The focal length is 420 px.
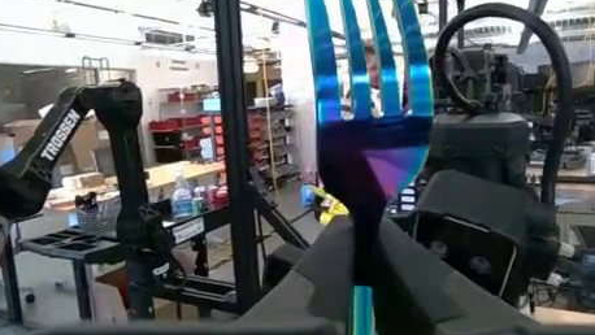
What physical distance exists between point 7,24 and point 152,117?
5.430 ft

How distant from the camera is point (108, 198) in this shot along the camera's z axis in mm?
2154

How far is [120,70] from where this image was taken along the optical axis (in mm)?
5020

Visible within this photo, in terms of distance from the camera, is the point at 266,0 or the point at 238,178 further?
the point at 266,0

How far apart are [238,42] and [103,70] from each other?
4.839 meters

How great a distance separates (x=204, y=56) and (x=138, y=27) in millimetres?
822

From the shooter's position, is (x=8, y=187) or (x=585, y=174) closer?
(x=8, y=187)

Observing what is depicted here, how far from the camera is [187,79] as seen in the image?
209.86 inches

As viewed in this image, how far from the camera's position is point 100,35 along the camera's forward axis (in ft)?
16.090

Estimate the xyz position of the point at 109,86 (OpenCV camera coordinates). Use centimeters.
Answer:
(-31.9, -13.9, 73.7)

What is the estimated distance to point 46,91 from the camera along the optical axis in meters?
4.679

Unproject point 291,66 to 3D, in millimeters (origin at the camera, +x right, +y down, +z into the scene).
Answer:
(-66, -1260, 5285)

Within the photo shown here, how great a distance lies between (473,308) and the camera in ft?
0.200

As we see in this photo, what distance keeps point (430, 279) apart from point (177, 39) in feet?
18.554

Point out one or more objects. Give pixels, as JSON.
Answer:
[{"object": "fork", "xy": [363, 79]}]

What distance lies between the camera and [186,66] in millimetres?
5327

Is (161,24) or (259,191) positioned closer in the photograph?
(259,191)

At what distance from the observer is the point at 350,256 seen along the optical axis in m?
0.082
